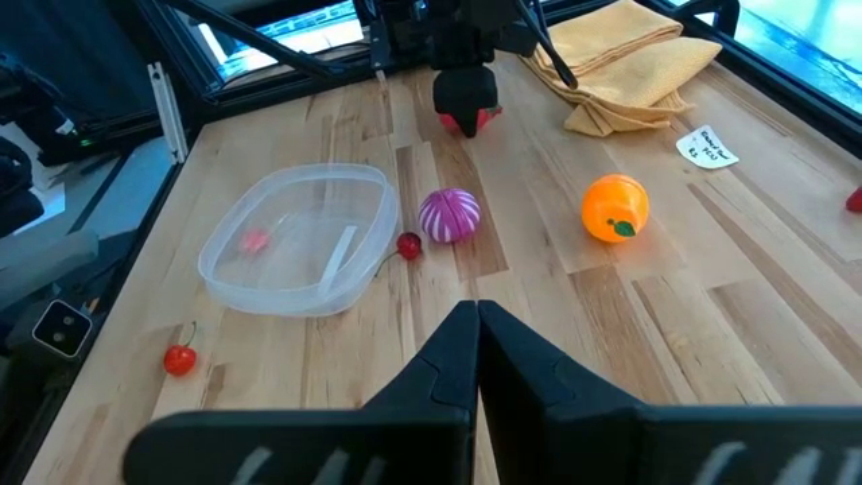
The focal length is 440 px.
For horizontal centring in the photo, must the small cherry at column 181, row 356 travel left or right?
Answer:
Right
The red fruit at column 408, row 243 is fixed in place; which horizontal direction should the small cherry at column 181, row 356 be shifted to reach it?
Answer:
Right
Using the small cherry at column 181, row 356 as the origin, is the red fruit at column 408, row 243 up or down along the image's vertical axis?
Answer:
Up
